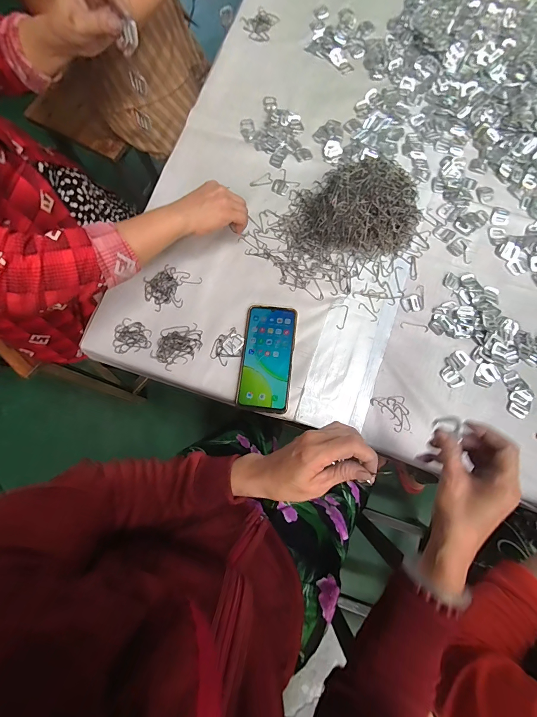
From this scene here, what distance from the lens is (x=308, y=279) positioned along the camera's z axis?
522 millimetres

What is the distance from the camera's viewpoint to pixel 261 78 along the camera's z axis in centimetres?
63.0

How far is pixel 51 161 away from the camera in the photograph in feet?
1.687

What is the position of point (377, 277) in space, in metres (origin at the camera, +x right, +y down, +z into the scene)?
(0.181, -0.134, 0.521)

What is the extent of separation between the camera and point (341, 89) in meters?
0.618

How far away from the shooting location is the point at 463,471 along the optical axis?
0.306 meters

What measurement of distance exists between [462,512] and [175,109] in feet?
3.192

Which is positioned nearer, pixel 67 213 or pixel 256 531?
pixel 256 531

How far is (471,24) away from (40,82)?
2.584 ft

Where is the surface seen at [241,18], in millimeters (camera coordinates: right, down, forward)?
(-57, -726, 669)

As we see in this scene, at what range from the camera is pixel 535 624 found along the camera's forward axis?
36.1 cm

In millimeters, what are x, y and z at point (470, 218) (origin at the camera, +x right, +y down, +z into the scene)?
(347, -241, 539)

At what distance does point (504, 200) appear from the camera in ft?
1.802

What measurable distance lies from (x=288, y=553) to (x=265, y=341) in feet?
1.042

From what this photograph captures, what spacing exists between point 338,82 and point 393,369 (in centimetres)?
58.2

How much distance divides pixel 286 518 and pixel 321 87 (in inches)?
32.30

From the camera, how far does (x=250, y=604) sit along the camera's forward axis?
0.903ft

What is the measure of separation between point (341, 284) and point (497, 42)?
1.923 feet

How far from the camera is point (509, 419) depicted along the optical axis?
467 millimetres

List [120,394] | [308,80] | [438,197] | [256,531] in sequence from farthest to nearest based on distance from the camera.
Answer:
[120,394]
[308,80]
[438,197]
[256,531]

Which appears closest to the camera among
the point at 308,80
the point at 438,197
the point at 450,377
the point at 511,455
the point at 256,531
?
the point at 511,455

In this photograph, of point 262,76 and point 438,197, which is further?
point 262,76

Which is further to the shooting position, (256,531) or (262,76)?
(262,76)
